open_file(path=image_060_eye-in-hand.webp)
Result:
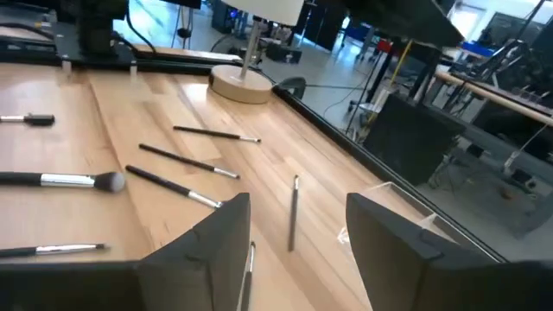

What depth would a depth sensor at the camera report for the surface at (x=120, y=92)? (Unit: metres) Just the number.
0.48
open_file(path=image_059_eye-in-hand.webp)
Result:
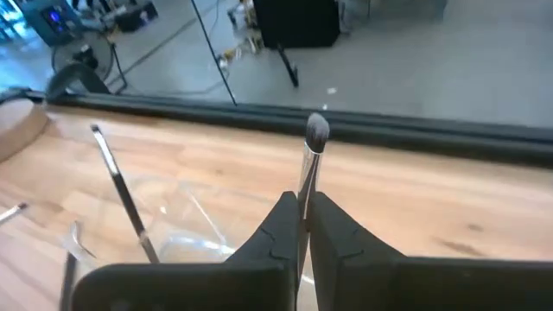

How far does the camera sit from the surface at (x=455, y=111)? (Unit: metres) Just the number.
1.43
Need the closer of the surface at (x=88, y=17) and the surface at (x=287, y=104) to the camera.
surface at (x=287, y=104)
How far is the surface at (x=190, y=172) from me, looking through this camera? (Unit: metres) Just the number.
0.31
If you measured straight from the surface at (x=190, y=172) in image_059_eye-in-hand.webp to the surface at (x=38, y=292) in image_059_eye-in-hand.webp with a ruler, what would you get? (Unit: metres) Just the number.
0.17
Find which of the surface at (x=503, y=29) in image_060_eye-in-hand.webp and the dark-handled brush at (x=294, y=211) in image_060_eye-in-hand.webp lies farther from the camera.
surface at (x=503, y=29) in image_060_eye-in-hand.webp
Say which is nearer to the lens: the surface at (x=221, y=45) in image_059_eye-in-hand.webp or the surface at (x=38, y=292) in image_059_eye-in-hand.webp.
surface at (x=38, y=292) in image_059_eye-in-hand.webp
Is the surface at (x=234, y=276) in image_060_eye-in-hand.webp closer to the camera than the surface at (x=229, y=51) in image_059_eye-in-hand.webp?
Yep
